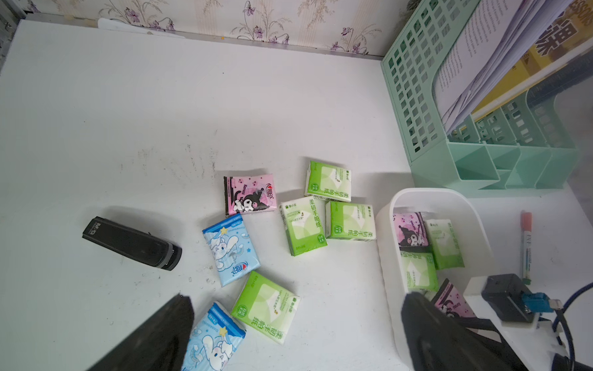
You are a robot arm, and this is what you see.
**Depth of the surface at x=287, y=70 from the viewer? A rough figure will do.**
46 centimetres

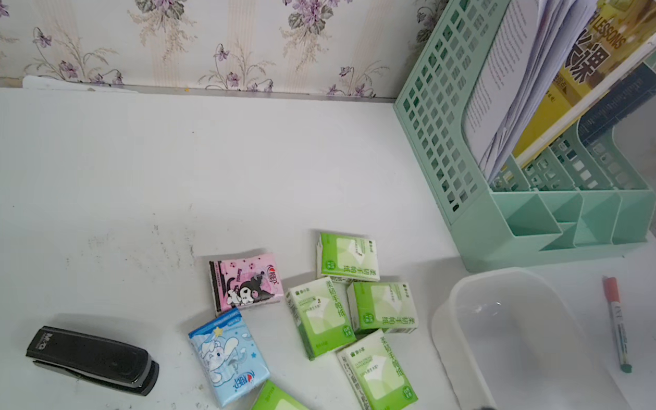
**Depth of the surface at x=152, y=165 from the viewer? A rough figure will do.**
45 centimetres

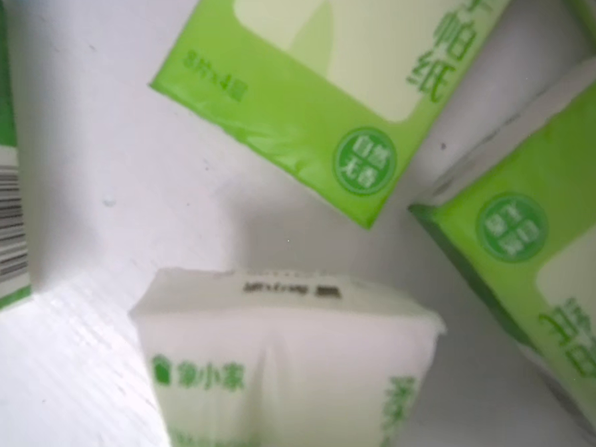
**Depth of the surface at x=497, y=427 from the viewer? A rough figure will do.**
12 centimetres

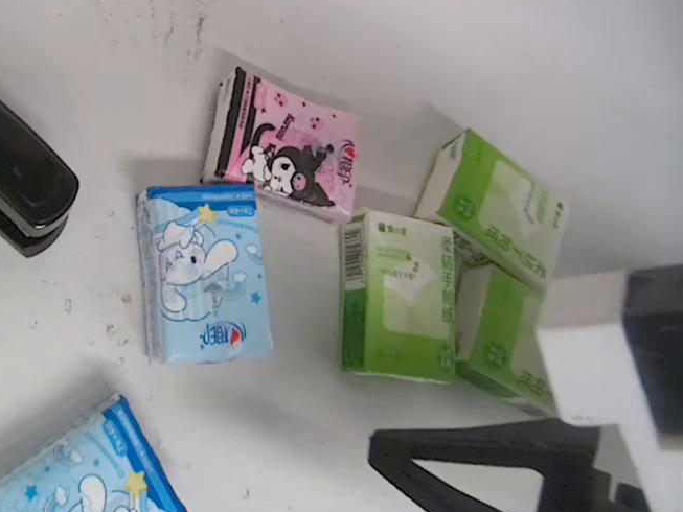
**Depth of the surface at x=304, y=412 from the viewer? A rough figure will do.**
36 centimetres

